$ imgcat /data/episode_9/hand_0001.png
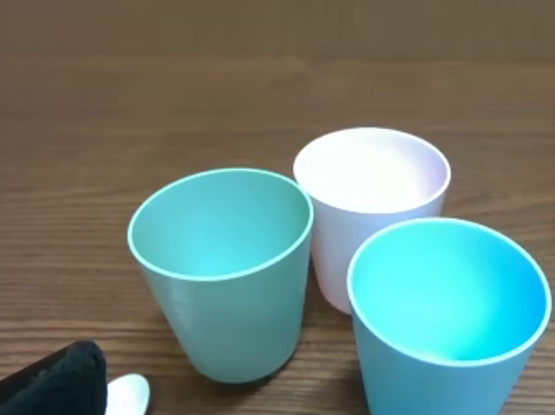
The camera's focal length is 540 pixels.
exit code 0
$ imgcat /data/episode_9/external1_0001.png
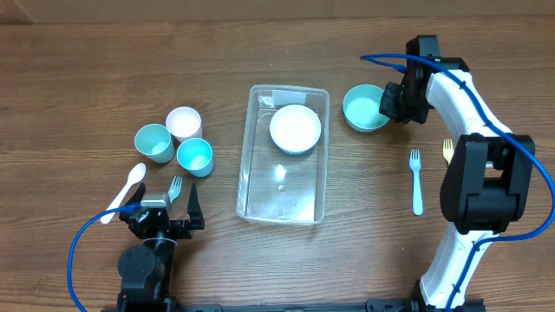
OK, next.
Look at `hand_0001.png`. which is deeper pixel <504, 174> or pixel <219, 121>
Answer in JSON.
{"result": "pixel <219, 121>"}
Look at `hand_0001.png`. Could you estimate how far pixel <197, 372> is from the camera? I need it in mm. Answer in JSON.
{"result_mm": 281}
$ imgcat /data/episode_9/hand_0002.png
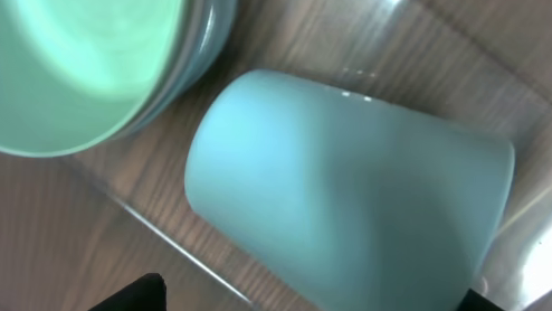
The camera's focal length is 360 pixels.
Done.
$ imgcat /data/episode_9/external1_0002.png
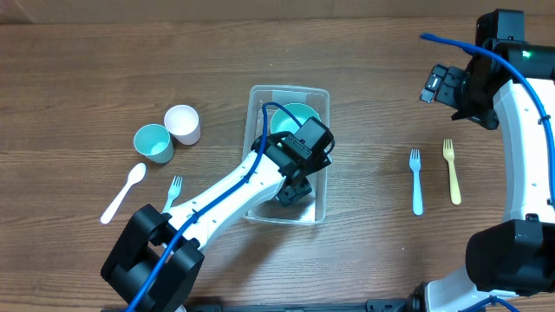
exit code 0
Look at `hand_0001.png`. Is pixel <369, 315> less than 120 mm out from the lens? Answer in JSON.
{"result": false}
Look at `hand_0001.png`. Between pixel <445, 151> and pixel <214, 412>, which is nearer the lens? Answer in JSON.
{"result": "pixel <214, 412>"}
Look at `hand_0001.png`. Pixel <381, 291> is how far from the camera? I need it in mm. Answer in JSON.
{"result_mm": 236}
